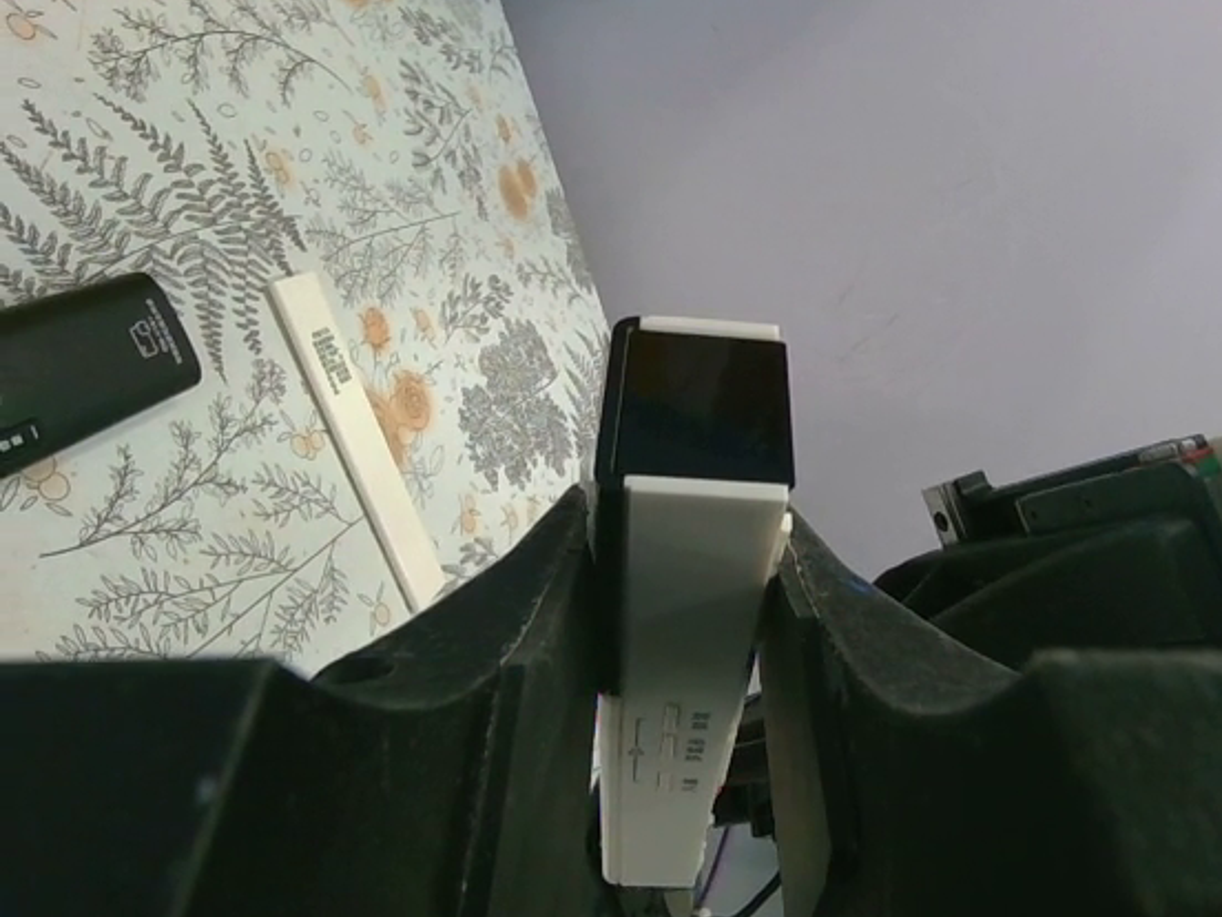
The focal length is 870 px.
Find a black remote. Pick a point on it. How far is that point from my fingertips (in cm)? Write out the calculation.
Where the fingertips would meet: at (683, 509), depth ≈ 14.9 cm
Black remote: at (96, 353), depth ≈ 24.3 cm
Ahead = object depth - fingertip depth = 24.3 - 14.9 = 9.4 cm
Right of the fingertips ≈ -16.7 cm
Down from the fingertips ≈ -3.2 cm
Straight-line distance = √(ahead² + right² + down²) = √(9.4² + (-16.7)² + (-3.2)²) = 19.4 cm
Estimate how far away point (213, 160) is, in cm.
33.0
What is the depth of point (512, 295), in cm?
56.4
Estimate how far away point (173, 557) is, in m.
0.267
